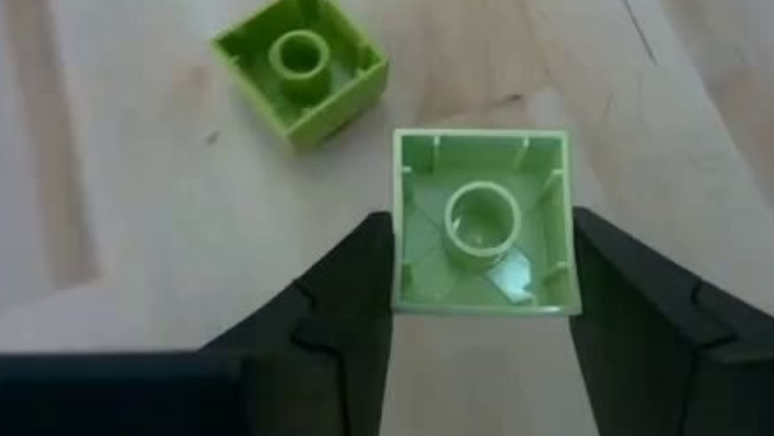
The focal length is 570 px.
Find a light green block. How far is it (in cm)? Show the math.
Position in the image: (480, 180)
Edges: (394, 222), (570, 222)
Apparent size = 570 - 394 = 176 px
Actual size: about 3.1 cm
Depth = focal length * actual size / apparent size = 570 * 3.1 / 176 = 10.0 cm
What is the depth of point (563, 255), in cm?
9.6
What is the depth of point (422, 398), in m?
0.137
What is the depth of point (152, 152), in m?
0.149
